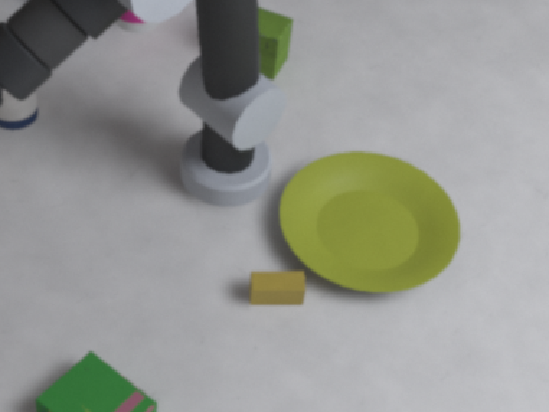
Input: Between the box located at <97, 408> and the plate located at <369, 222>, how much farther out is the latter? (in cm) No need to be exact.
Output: about 21 cm
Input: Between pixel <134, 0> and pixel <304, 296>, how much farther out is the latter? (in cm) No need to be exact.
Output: about 31 cm
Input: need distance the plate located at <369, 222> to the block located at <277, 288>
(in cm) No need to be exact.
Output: about 16 cm
